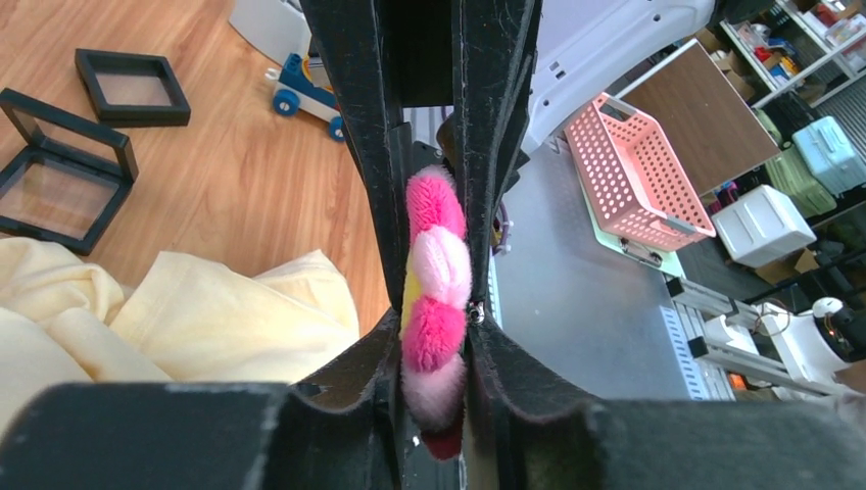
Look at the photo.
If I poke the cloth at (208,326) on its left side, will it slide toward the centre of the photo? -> yes
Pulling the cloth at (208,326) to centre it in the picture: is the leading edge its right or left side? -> right
